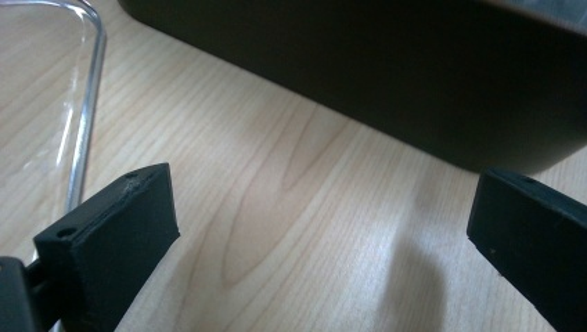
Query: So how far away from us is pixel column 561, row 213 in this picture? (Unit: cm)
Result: 6 cm
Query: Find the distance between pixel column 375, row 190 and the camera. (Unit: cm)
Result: 12 cm
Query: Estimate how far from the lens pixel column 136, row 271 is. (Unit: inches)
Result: 3 in
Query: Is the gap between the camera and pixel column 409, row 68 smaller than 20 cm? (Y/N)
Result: Y
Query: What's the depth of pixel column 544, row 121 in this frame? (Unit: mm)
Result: 91 mm
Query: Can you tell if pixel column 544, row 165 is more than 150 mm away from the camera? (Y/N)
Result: N
